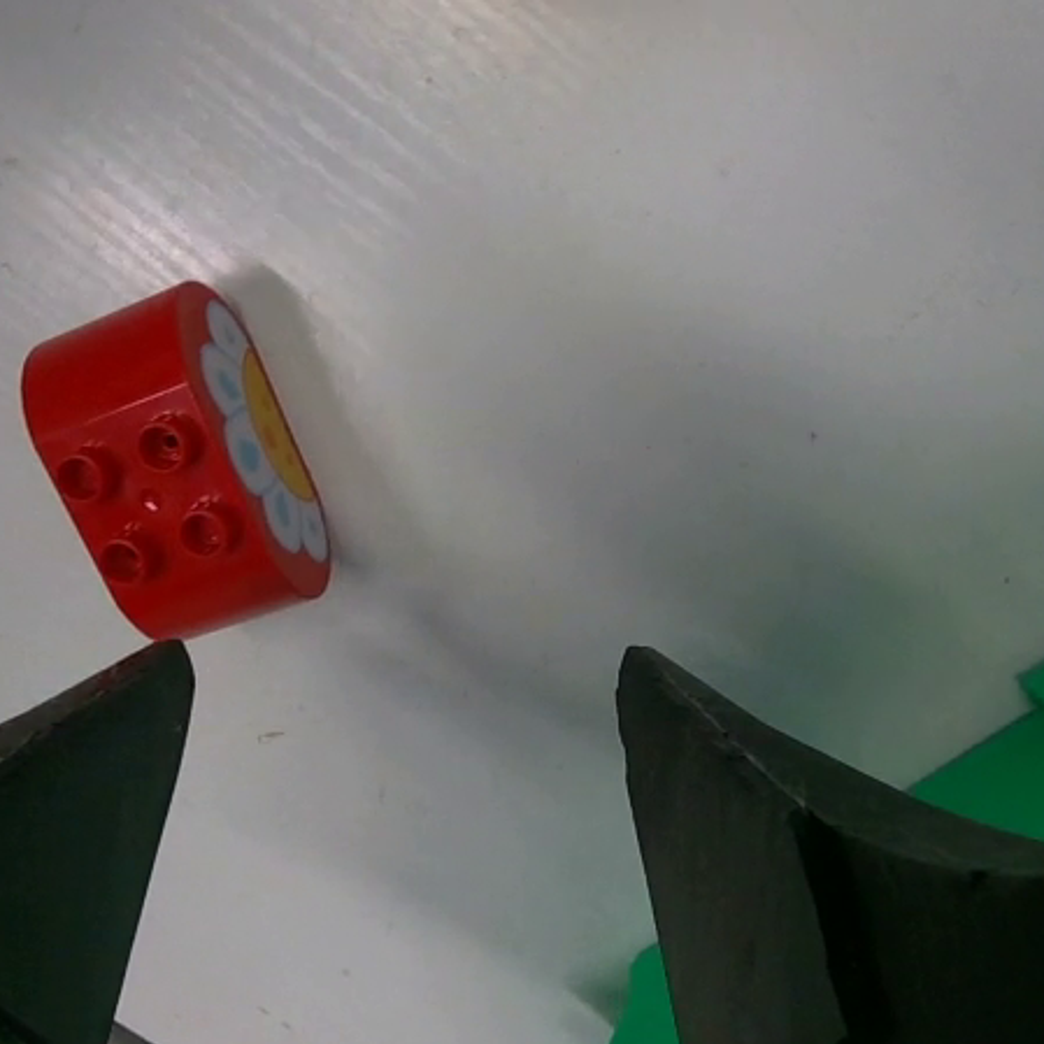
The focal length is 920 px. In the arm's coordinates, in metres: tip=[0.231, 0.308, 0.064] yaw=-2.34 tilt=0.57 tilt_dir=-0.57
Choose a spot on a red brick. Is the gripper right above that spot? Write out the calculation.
Red brick: at (170, 466)
Where the gripper would land: (435, 573)
Offset right in the image ~ -0.039 m
Offset up in the image ~ 0.030 m
Image right, in the arm's axes = (cos(yaw), sin(yaw)) = (cos(-2.34), sin(-2.34)) = (-0.696, -0.718)
Image up, in the arm's axes = (-sin(yaw), cos(yaw)) = (0.718, -0.696)
Move = offset right * image right + offset up * image up = -0.039 * (-0.696, -0.718) + 0.030 * (0.718, -0.696) = (0.049, 0.007) m
Goal = tip + move = (0.231, 0.308) + (0.049, 0.007) = (0.280, 0.315) m
Length of the move = sqrt(0.049**2 + 0.007**2) = 0.049 m
Lined up (within 0.02 m)? 0.049 >= 0.02, so no
